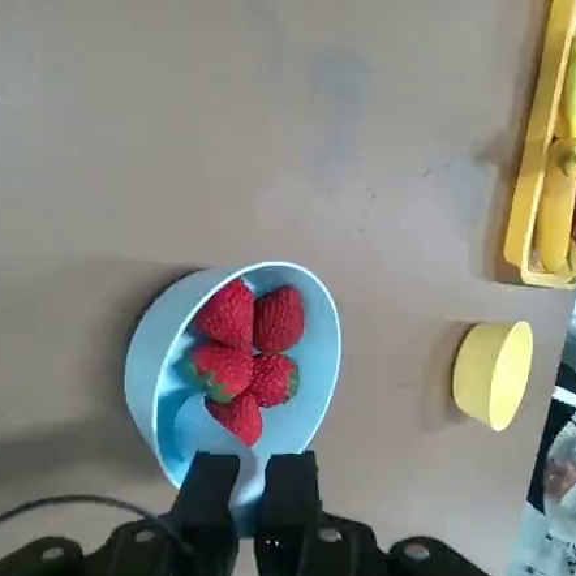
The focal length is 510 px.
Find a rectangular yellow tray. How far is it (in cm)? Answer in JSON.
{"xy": [557, 46], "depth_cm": 51.0}
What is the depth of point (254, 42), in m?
0.257
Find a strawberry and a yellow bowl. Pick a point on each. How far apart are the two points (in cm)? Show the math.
Strawberry: at (278, 312), depth ≈ 25.5 cm
Yellow bowl: at (493, 365), depth ≈ 48.4 cm
Gap in the image plane ≈ 20.9 cm
Depth gap = 48.4 − 25.5 = 22.9 cm
Total distance = √(gap in the image plane² + depth gap²) = √(20.9² + 22.9²) = 31.0 cm
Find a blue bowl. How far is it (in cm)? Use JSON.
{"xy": [157, 385], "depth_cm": 19.4}
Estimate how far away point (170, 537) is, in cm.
10.3
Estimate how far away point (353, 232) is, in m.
0.353
